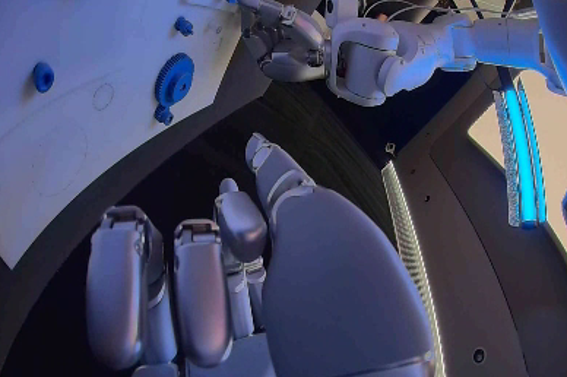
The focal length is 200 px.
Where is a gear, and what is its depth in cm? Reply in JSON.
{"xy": [173, 79], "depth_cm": 18.9}
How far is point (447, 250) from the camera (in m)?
1.391
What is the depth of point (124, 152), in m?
0.199
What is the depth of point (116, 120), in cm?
15.4
